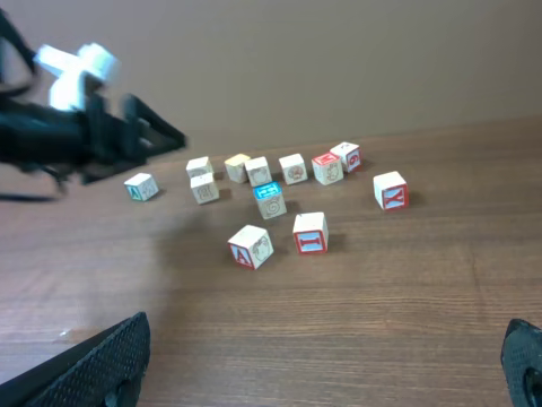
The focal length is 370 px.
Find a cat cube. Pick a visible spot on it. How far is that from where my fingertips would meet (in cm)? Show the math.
Where the fingertips would meet: pixel (325, 337), depth ≈ 9.5 cm
Cat cube: pixel (391, 185), depth ≈ 40.0 cm
Ahead = object depth - fingertip depth = 40.0 - 9.5 = 30.5 cm
Right of the fingertips ≈ 7.1 cm
Down from the fingertips ≈ -5.3 cm
Straight-line distance = sqrt(ahead^2 + right^2 + down^2) = sqrt(30.5^2 + 7.1^2 + (-5.3)^2) = 31.8 cm
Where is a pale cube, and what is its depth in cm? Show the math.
Position in the image: (142, 188)
Edges: (129, 193), (154, 181)
Span in pixels = sqrt((154 - 129)^2 + (193 - 181)^2) = 28 px
True span ≈ 4.1 cm
Distance from the camera = focal length * true span / span in pixels = 370 * 4.1 / 28 = 54.2 cm
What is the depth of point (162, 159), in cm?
66.4
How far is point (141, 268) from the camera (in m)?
0.40
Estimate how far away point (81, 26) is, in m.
0.54
